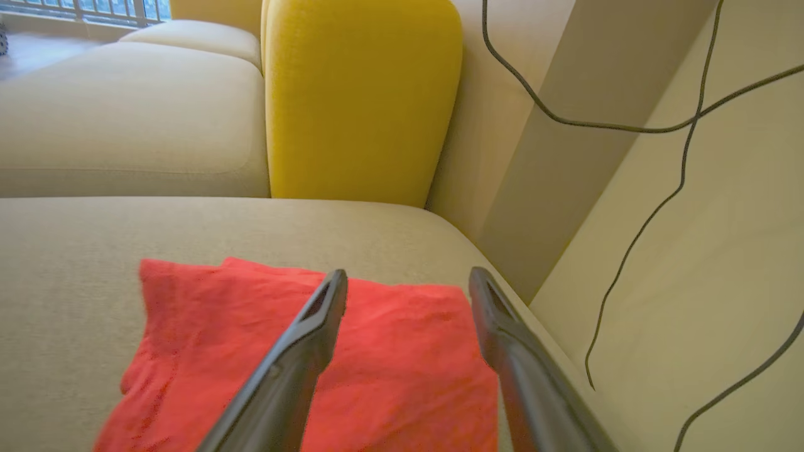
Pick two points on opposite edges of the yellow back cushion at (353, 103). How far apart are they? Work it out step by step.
Real size ≈ 30.3 cm
Edges: (266, 103), (454, 103)
Apparent size = 454 - 266 = 188 px
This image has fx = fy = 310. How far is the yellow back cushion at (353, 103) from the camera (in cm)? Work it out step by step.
Distance from the camera = focal length * real size / apparent size = 310 * 30.3 / 188 = 50.0 cm
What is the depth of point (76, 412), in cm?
17.2
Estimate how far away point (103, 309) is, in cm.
22.8
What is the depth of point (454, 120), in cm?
55.2
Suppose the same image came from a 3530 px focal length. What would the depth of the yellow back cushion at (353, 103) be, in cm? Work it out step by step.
Distance from the camera = focal length * real size / apparent size = 3530 * 30.3 / 188 = 568.9 cm
